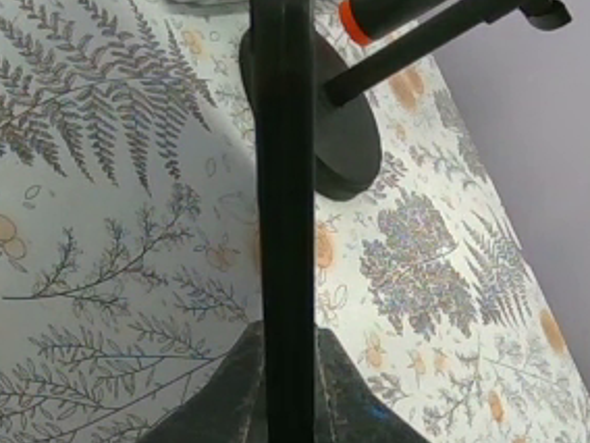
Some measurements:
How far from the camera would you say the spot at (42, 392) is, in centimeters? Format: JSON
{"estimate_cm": 25.5}
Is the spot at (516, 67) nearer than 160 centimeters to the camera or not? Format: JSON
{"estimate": true}
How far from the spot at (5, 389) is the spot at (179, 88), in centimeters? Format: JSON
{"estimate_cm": 18.7}
